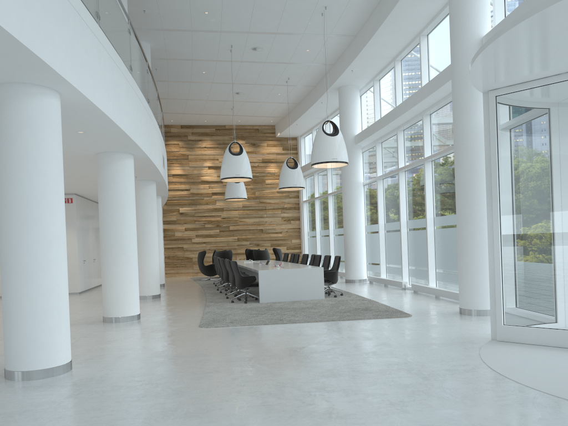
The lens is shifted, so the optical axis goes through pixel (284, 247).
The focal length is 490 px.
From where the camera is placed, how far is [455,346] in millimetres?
5930

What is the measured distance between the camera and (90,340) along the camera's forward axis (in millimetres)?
7290

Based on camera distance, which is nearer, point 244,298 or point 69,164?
point 69,164

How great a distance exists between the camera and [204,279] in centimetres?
1915

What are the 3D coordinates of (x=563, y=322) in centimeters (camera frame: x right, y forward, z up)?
(322, 567, -87)

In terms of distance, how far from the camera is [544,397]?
3973 millimetres

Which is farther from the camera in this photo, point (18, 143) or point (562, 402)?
point (18, 143)

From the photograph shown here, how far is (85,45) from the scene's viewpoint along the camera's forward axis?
18.7 feet

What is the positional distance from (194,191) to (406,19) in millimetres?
13045

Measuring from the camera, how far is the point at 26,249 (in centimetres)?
512

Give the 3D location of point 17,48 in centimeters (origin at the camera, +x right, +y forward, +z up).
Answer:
(-230, 425, 172)

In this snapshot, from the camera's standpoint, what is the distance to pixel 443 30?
10.7 meters

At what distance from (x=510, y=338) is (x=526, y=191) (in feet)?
5.92

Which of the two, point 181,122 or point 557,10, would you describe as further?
point 181,122

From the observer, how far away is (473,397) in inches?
159

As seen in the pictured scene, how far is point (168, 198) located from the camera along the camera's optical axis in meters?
21.6

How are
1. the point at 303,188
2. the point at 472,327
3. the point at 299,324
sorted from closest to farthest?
the point at 472,327
the point at 299,324
the point at 303,188

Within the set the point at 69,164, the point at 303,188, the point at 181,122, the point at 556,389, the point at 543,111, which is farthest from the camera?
the point at 181,122

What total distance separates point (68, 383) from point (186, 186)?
17.4m

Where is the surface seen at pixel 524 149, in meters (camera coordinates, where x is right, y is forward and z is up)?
(2.88, 5.89, 1.17)

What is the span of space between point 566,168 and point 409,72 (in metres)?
7.85

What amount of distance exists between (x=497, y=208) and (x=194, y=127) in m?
17.7

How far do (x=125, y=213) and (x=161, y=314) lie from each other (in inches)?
85.1
